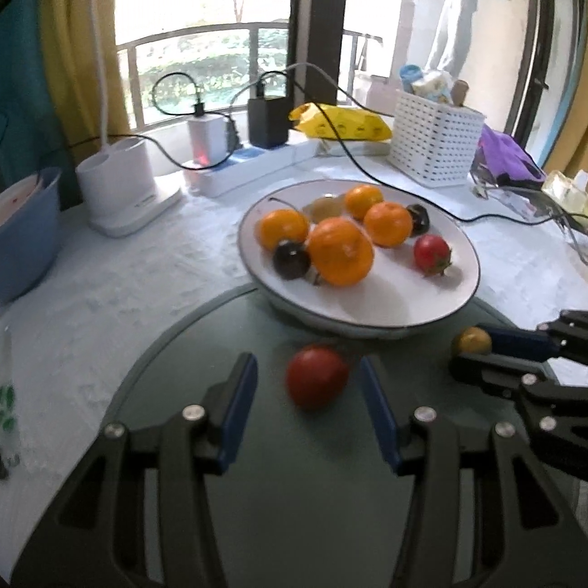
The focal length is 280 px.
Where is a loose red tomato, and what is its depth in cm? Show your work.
Pixel: (315, 378)
Edges: (289, 396), (342, 356)
Size in pixels = √((342 - 289)² + (396 - 356)²) = 66 px
Real size ≈ 3.2 cm
Depth = focal length × real size / size in pixels = 280 × 3.2 / 66 = 13.6 cm
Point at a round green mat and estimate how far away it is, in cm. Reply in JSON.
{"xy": [308, 498], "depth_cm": 10.4}
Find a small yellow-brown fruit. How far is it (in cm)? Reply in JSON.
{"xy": [471, 340], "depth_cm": 13.3}
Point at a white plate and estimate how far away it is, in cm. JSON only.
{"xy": [399, 301], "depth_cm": 18.0}
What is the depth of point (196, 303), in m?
0.18
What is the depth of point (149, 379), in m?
0.14
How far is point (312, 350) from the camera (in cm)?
13.2
